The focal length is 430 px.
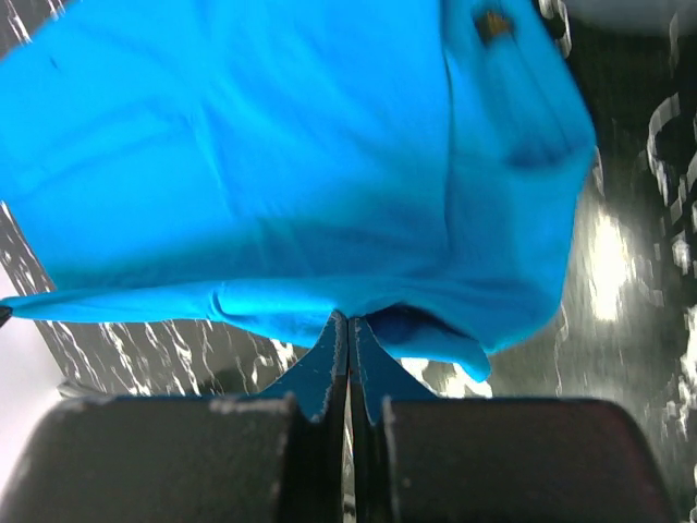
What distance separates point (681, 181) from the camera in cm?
18.4

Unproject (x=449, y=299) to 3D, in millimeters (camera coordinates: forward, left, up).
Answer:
(219, -49, -17)

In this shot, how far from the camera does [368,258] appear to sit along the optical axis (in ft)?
0.879

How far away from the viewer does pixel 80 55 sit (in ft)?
1.116

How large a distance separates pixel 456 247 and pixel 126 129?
28.6cm

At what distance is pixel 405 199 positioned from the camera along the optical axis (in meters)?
0.243

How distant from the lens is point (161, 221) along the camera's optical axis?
372 mm

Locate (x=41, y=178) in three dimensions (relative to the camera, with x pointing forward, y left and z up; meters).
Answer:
(0.457, 0.337, 0.096)

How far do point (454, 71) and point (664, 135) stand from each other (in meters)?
0.095

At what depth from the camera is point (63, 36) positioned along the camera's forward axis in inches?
13.43

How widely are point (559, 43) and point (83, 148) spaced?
39.7cm

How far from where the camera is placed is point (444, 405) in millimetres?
34

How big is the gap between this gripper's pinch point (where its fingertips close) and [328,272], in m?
0.141

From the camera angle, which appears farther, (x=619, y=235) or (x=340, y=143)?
(x=340, y=143)

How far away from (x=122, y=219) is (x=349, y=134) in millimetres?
275

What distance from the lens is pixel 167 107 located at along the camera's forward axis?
12.25 inches

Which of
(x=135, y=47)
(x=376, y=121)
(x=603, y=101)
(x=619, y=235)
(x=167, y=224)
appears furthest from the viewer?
(x=167, y=224)

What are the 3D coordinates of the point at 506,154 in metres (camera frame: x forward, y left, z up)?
(0.207, -0.075, 0.055)

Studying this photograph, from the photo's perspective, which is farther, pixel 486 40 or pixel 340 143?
pixel 340 143

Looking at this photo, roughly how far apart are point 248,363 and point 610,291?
318 mm

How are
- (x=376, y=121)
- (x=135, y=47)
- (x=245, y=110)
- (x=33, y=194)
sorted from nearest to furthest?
(x=376, y=121) < (x=245, y=110) < (x=135, y=47) < (x=33, y=194)

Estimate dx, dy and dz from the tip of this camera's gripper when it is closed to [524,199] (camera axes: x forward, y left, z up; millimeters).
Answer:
(62, -87, 52)

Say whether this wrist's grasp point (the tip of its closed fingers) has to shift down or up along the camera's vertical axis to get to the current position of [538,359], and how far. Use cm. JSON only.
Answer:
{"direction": "down", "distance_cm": 3.7}

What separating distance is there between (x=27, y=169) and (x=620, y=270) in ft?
1.850

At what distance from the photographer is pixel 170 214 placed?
361 millimetres

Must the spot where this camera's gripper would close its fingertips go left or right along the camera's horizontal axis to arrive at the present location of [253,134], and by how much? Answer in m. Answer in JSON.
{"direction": "left", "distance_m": 0.063}

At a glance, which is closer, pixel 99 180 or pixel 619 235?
pixel 619 235
